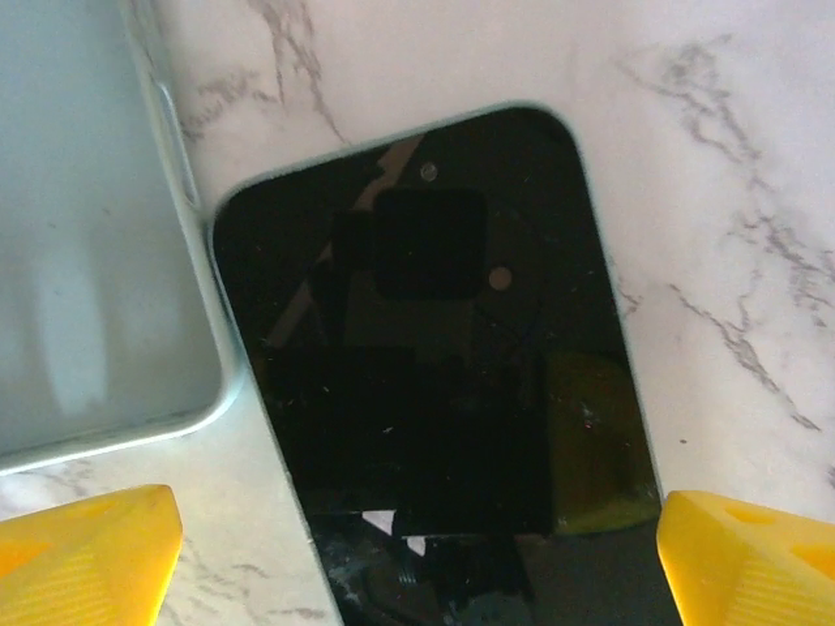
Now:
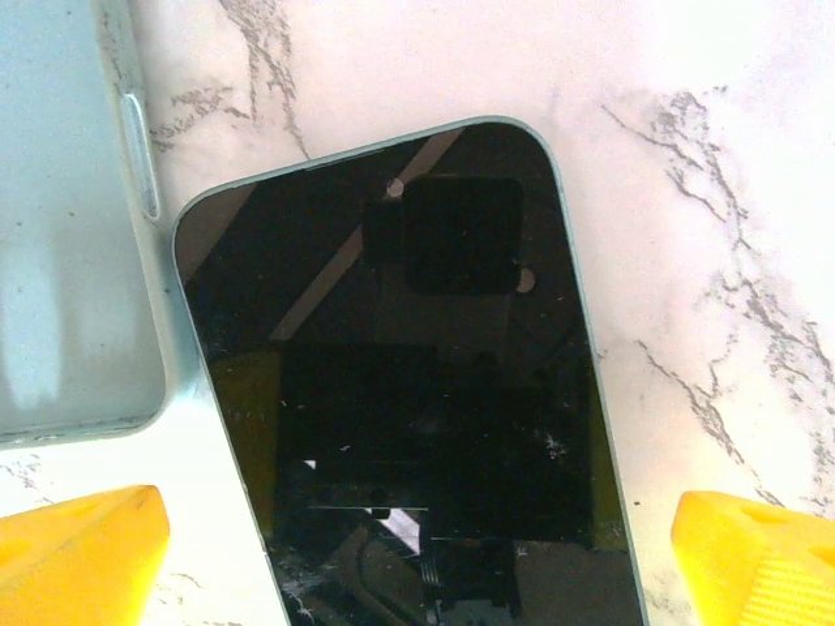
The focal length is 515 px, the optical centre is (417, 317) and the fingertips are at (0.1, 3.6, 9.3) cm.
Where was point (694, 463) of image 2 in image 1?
[731, 398]
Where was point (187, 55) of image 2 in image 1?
[211, 44]
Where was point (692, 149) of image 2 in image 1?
[703, 96]
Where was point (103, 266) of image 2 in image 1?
[145, 262]
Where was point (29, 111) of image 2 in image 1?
[58, 112]
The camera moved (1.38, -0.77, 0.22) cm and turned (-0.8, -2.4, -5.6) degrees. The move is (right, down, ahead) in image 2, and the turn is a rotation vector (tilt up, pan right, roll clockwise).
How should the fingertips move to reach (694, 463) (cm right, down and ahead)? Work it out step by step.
In image 1: (731, 398)
Lens distortion: small
Without the rotation = (731, 398) rotated by (0.8, 2.4, 5.6) degrees = (751, 425)
Disparity in x = 751 - 694 = 57 px
Pixels from centre = 751 - 417 = 334 px
Depth = (focal length × move right - pixels from centre × move ahead) / disparity = (515 × 1.38 - 334 × 0.22) / 57 = (710.7 - 73.48) / 57 = 637.22 / 57 = 11.2 cm
Right of the camera = (x - centre x) × depth / focal length = (694 - 417) × 11.2 / 515 = 6.0 cm
Down from the camera = (y - centre y) × depth / focal length = (463 - 317) × 11.2 / 515 = 3.2 cm
From the fingertips = (right, down, depth) - fingertips = (6.0, 3.2, 11.2) - (0.1, 3.6, 9.3) = (5.9, -0.4, 1.9) cm
Between the fingers? no
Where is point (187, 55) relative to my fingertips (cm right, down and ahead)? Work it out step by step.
In image 1: (211, 44)
Lens distortion: small
Without the rotation = (211, 44) rotated by (0.8, 2.4, 5.6) degrees = (262, 21)
Disparity in x = 262 - 187 = 75 px
Pixels from centre = 262 - 417 = -155 px
Depth = (focal length × move right - pixels from centre × move ahead) / disparity = (515 × 1.38 - (-155) × 0.22) / 75 = (710.7 - (-34.1)) / 75 = 744.8 / 75 = 9.9 cm
Right of the camera = (x - centre x) × depth / focal length = (187 - 417) × 9.9 / 515 = -4.4 cm
Down from the camera = (y - centre y) × depth / focal length = (55 - 317) × 9.9 / 515 = -5.0 cm
From the fingertips = (right, down, depth) - fingertips = (-4.4, -5.0, 9.9) - (0.1, 3.6, 9.3) = (-4.5, -8.6, 0.6) cm
Between the fingers? no
